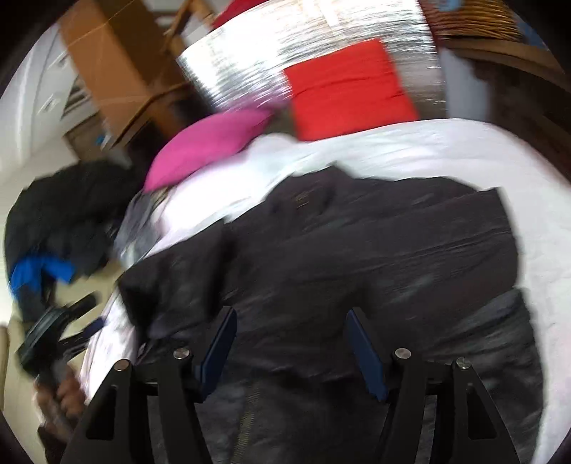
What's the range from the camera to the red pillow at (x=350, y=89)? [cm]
53.1 cm

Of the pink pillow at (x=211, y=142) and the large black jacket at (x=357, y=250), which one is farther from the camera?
The pink pillow

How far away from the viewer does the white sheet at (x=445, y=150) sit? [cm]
32.2 cm

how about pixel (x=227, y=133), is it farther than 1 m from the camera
Nope

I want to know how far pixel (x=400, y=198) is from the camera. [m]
0.258 m

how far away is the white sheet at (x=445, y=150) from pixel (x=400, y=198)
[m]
0.223 m

